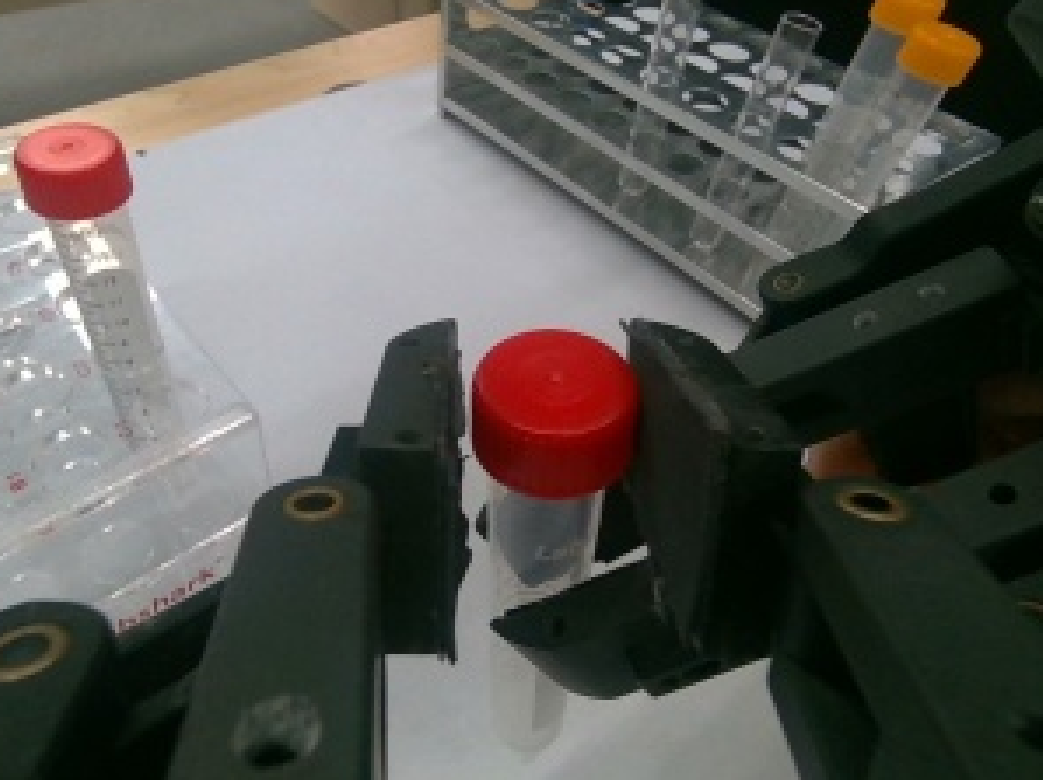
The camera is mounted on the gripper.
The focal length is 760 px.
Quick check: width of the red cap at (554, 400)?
Around 2.0 cm, I'd say.

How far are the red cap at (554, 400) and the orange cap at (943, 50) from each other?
They're about 21.7 cm apart.

